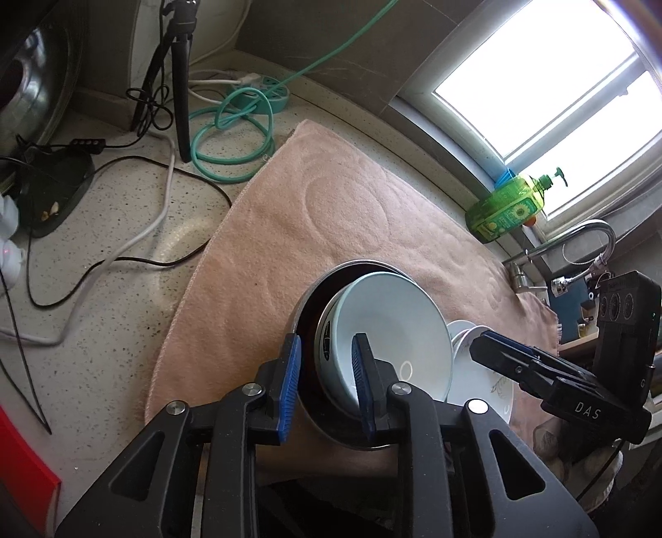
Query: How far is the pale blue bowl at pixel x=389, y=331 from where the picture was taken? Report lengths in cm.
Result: 17.3 centimeters
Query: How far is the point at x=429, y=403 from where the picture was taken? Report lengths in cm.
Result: 6.8 centimeters
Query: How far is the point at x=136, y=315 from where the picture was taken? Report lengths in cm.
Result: 17.3 centimeters
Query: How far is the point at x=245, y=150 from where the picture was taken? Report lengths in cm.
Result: 29.5 centimeters
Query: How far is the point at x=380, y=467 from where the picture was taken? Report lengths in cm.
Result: 19.2 centimeters
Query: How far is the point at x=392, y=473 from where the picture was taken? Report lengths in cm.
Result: 19.6 centimeters
